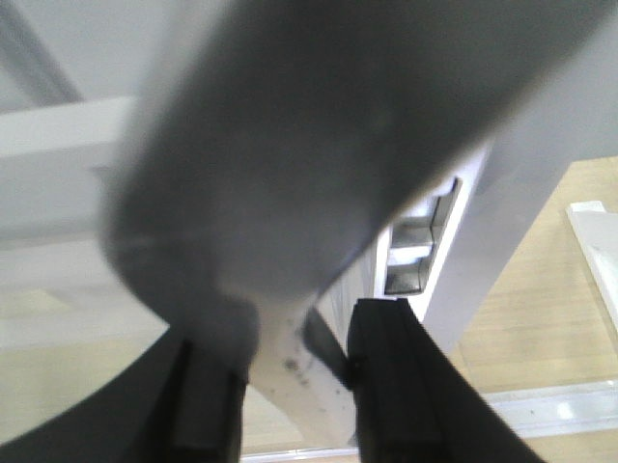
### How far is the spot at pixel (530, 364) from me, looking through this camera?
978 millimetres.

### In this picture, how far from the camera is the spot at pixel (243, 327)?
76 millimetres.

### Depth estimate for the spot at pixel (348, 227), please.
62 millimetres.

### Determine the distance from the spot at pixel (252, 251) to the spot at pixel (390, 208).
19 millimetres.

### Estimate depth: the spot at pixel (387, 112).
54 millimetres.

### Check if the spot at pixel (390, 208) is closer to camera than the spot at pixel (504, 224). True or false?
True.

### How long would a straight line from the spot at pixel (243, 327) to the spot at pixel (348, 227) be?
26 millimetres.

